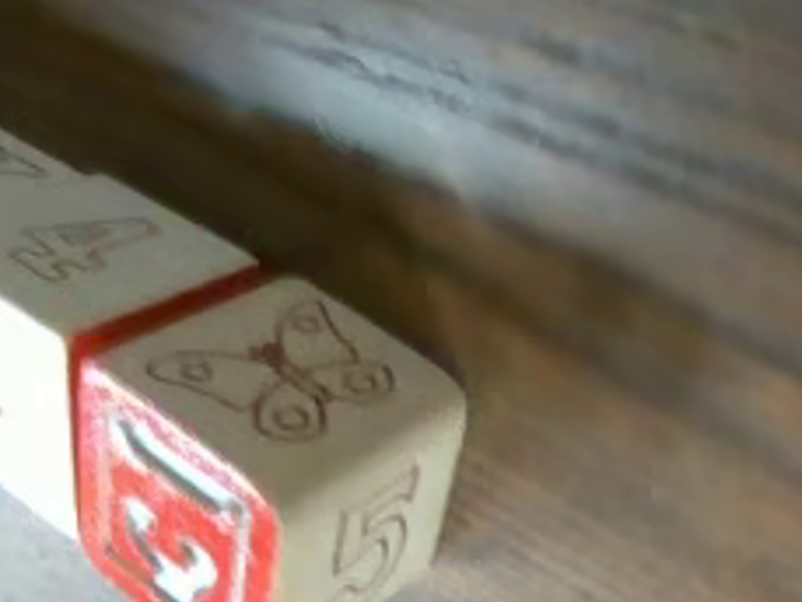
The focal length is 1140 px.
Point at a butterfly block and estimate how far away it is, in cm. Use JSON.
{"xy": [271, 421], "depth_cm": 11.7}
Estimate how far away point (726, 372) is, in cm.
10.9
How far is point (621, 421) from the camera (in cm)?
11.9
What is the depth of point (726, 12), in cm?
9.5
